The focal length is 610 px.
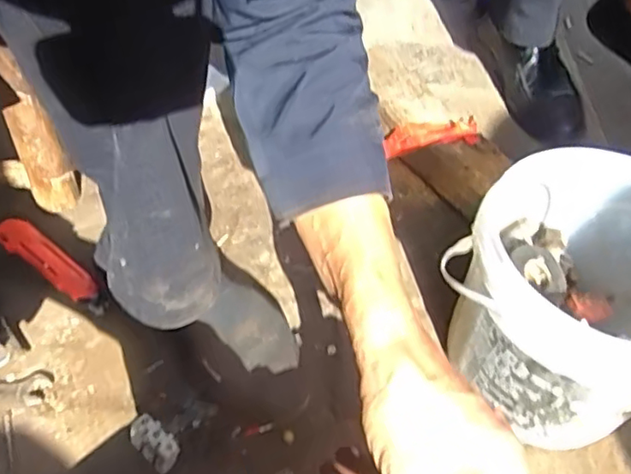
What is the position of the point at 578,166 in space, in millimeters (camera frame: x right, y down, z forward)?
(233, -62, 536)

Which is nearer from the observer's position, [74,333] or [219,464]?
[219,464]

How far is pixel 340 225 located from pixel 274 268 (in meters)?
0.32

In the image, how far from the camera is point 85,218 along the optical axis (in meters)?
0.72

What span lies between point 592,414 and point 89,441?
425mm

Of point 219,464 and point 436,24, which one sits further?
point 436,24

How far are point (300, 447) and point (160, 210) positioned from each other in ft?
0.93

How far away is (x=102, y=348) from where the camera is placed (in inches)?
23.48

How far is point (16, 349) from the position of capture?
0.59 metres

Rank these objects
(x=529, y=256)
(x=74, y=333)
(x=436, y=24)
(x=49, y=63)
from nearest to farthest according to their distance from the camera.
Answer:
1. (x=49, y=63)
2. (x=529, y=256)
3. (x=74, y=333)
4. (x=436, y=24)

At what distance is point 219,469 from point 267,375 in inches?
3.56

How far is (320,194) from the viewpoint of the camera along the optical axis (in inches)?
14.73

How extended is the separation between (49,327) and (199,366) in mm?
161

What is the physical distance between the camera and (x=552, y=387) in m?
0.48

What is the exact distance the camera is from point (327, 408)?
22.54 inches

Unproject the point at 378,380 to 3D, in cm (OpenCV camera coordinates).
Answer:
(3.3, 7.5, 31.9)

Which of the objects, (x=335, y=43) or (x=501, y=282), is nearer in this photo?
(x=335, y=43)

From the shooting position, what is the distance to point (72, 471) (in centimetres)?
51.9

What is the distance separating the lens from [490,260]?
0.46 metres

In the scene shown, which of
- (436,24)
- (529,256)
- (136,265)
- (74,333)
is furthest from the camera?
(436,24)

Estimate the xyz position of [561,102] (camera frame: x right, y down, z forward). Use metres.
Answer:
(0.347, -0.190, 0.853)

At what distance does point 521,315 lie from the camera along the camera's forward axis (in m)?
0.44

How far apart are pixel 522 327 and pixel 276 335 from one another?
0.746 ft
